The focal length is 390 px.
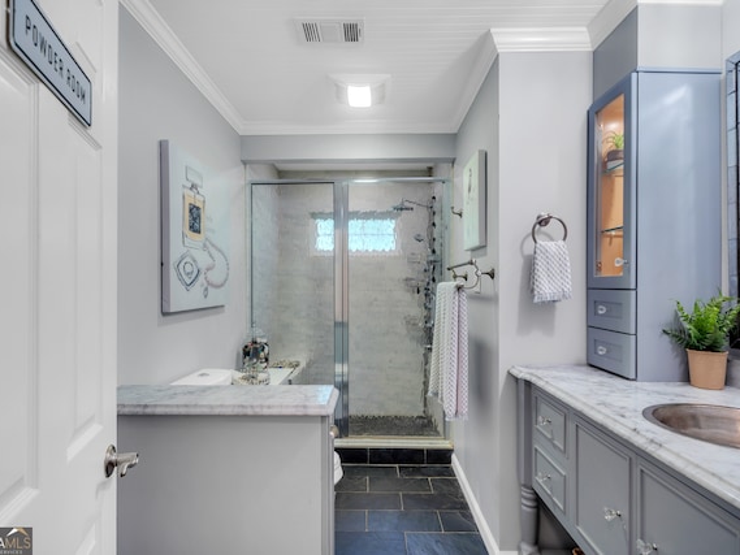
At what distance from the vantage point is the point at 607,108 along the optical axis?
168cm

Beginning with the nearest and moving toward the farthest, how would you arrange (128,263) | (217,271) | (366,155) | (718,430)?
(718,430), (128,263), (217,271), (366,155)

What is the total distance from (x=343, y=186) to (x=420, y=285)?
0.99 m

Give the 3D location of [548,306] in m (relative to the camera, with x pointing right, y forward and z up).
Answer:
(0.83, 1.80, -0.13)

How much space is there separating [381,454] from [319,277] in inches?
55.8

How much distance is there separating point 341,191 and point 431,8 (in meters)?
1.55

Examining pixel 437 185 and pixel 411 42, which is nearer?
pixel 411 42

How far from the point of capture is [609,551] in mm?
1129

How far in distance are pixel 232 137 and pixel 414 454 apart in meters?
2.63

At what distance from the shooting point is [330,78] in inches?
85.5

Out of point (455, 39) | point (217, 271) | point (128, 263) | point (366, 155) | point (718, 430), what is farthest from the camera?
point (366, 155)

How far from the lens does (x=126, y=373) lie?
58.4 inches

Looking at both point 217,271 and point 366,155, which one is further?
point 366,155

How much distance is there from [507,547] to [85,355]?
193 centimetres

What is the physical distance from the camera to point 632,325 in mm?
1526

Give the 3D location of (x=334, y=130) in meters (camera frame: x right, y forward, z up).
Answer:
(-0.26, 2.86, 1.09)

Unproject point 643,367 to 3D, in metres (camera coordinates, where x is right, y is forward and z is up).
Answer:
(1.06, 1.51, -0.35)

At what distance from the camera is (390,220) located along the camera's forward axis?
3055 mm

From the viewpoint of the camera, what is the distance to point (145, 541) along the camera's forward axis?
1.29 metres

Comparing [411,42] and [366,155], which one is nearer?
[411,42]

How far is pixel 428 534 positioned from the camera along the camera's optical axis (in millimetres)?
2057

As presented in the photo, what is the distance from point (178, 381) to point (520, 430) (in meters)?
1.60

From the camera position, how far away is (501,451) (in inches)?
71.5
